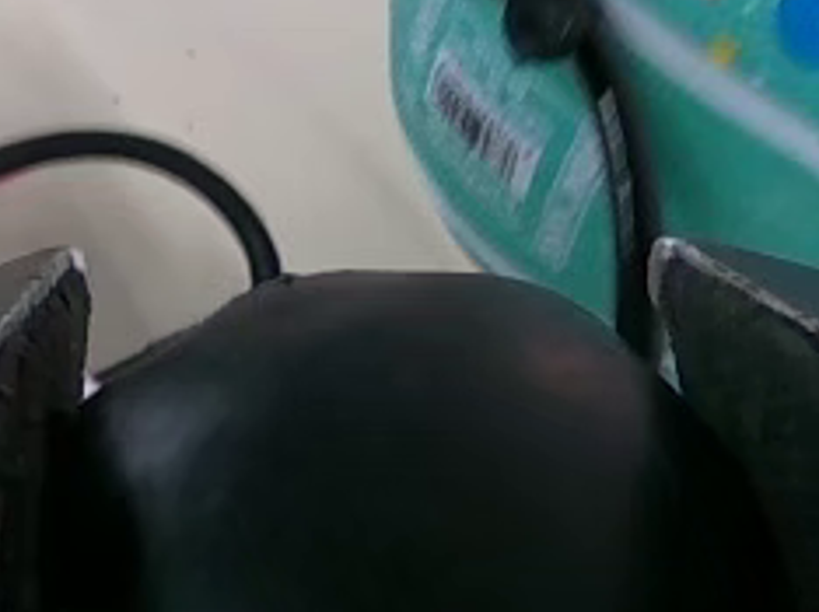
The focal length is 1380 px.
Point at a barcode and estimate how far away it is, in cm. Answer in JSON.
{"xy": [460, 103], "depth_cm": 27.7}
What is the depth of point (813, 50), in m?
0.231
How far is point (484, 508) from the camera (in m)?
0.075
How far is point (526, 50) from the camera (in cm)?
23.4
